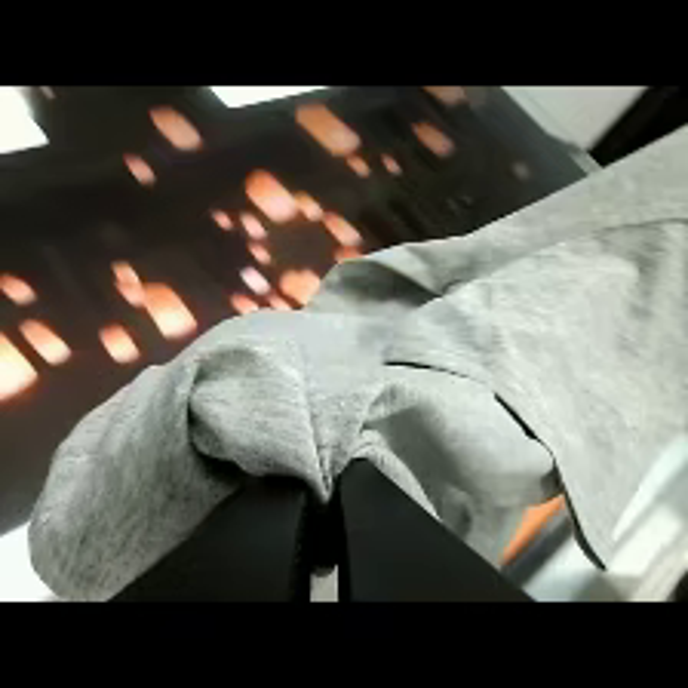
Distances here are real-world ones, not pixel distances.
<question>What is the direct line distance between the point at (535, 529) and the point at (152, 339)?</question>
<answer>0.428m</answer>
<question>Would you say the point at (535, 529) lies more than 1.7m from where the camera is? Answer yes or no.</question>
<answer>No</answer>
<question>Is the point at (219, 253) more remote from the camera than the point at (26, 578)? Answer yes or no.</question>
<answer>Yes</answer>
<question>what depth is the point at (23, 250) at</question>
<answer>0.687m</answer>
<question>The point at (241, 268) is how far from the camera?</question>
<answer>0.778m</answer>
<question>I'm wondering how far the point at (26, 578) is from the point at (142, 339).</question>
<answer>0.238m</answer>
<question>What depth would a depth sensor at the camera report for the point at (142, 339)?</question>
<answer>0.682m</answer>
